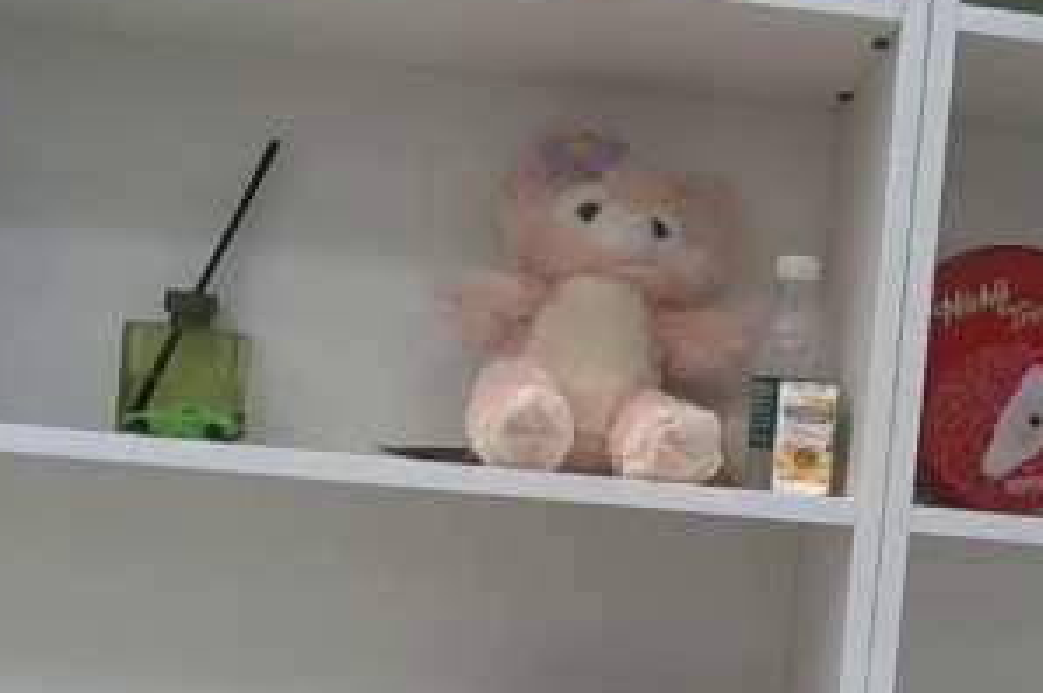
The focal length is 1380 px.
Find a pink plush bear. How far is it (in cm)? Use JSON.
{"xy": [596, 316], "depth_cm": 103.0}
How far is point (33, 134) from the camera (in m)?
1.089
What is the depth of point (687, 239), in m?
1.077
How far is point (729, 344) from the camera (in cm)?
105.3
